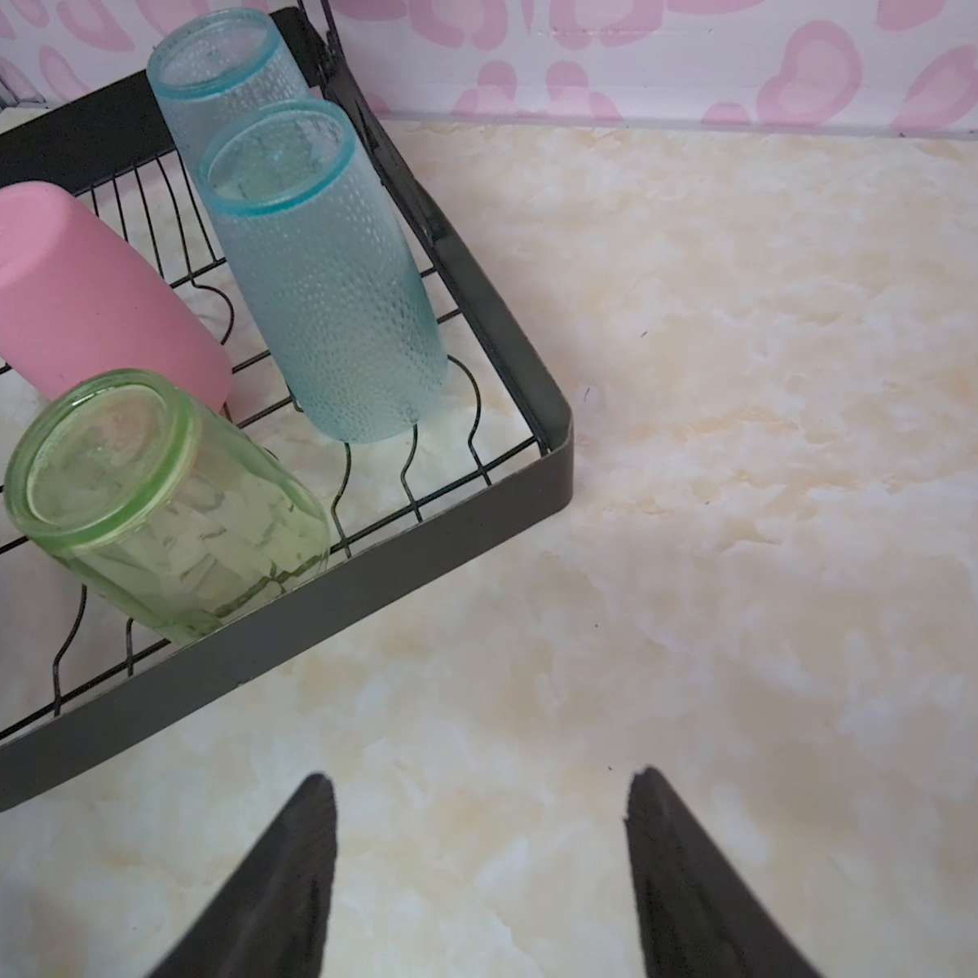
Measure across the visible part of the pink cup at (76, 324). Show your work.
Actual size ≈ 6.9 cm
Opposite edges: (24, 378), (143, 258)
Size in pixels = √((143 − 24)² + (378 − 258)²) = 169 px
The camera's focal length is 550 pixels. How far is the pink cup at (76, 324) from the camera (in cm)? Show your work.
Depth = focal length × actual size / size in pixels = 550 × 6.9 / 169 = 22.5 cm
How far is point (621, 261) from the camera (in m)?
0.33
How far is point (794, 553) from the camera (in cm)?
24.0
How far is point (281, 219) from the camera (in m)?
0.18
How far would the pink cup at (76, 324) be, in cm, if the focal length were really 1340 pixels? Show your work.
Depth = focal length × actual size / size in pixels = 1340 × 6.9 / 169 = 54.7 cm
